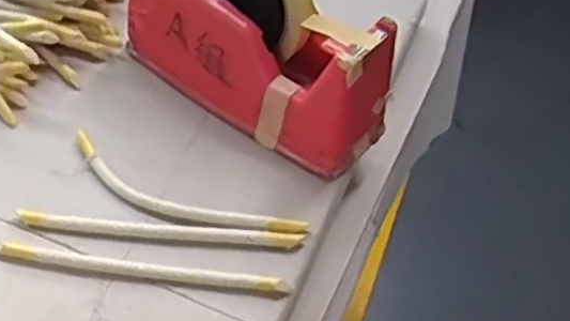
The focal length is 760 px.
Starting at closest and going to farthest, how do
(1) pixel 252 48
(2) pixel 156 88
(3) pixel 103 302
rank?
1. (3) pixel 103 302
2. (1) pixel 252 48
3. (2) pixel 156 88

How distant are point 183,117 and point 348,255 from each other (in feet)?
0.515

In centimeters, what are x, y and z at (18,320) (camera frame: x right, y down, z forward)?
(-15.9, 9.6, 43.3)

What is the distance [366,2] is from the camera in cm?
78.0

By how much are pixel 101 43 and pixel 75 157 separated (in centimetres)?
11.2

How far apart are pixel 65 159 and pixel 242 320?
0.569 ft

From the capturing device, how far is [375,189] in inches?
23.48

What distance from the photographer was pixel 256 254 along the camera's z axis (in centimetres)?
48.4

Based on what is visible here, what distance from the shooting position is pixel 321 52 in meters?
0.539

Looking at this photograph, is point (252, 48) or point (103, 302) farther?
point (252, 48)

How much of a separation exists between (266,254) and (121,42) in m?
0.220

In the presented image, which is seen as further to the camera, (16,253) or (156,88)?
(156,88)

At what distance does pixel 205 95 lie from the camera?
1.832 feet

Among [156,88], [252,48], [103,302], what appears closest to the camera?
[103,302]

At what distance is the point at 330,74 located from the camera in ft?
1.580

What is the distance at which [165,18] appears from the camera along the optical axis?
0.546 m

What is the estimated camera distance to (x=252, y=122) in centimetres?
54.5

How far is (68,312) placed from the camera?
0.442 meters

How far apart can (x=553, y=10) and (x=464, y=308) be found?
552 millimetres

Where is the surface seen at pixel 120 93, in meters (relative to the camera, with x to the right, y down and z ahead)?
(-0.124, -0.051, 0.567)

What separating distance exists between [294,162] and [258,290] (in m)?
0.111

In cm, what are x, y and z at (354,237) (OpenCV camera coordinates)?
(5.0, 5.7, 57.6)
